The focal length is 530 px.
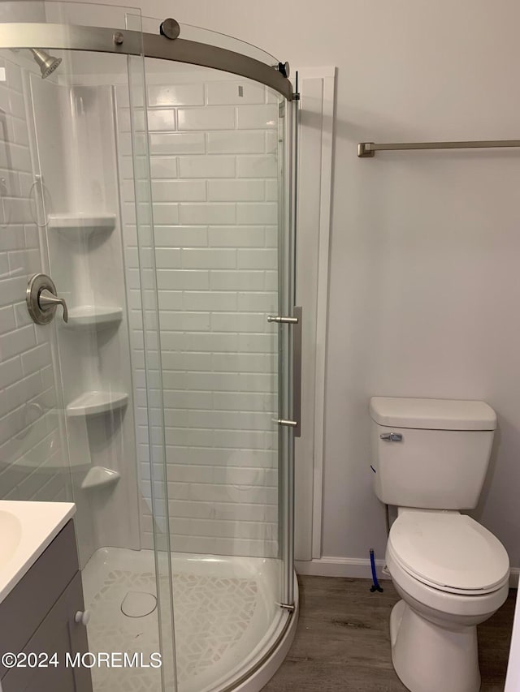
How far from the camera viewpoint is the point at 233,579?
6.43 feet

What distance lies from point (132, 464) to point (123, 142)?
0.96 m

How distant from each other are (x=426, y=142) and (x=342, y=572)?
1.70m

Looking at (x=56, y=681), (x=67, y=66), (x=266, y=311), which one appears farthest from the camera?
(x=266, y=311)

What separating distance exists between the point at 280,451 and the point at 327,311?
1.76ft

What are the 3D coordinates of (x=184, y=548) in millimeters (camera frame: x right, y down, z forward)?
(-276, 747, 1952)

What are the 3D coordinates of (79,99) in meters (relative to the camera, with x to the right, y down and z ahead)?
(-0.50, -0.69, 1.48)

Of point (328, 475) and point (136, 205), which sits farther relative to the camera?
point (328, 475)

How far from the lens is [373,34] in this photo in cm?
174

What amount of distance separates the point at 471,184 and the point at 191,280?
1.01 m

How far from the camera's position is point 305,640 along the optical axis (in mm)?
1880

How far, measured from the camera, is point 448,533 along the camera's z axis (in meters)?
1.73

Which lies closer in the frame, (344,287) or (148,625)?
(148,625)

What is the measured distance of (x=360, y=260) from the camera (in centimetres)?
192

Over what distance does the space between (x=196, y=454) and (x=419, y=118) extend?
141 centimetres

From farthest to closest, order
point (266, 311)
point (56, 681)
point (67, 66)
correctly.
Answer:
point (266, 311), point (67, 66), point (56, 681)

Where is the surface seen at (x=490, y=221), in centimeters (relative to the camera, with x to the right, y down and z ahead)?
(80, -43, 183)

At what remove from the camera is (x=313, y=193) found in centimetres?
187

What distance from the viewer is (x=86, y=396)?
1693 millimetres

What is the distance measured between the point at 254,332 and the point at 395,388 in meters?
0.59

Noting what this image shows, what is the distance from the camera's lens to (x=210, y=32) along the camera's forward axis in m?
1.37

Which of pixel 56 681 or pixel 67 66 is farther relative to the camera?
pixel 67 66

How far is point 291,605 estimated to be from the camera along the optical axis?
6.30 ft
